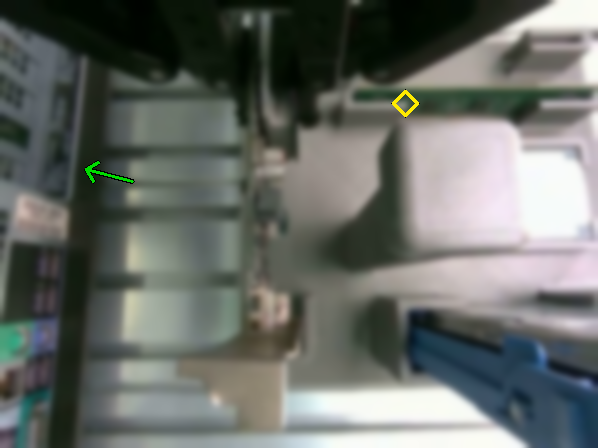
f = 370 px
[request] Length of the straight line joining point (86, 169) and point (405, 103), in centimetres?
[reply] 18.5
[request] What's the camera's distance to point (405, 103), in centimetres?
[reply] 20.4
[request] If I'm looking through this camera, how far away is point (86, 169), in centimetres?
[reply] 21.1
